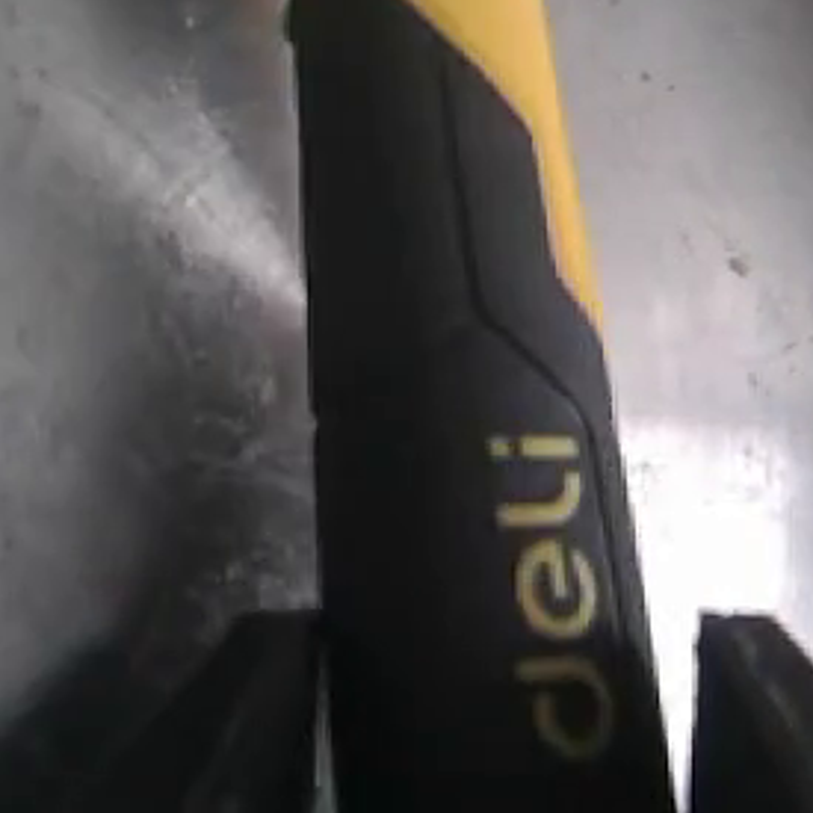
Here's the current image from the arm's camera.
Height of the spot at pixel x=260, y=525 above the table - 0.0 cm
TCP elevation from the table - 3.2 cm
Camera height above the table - 13.3 cm
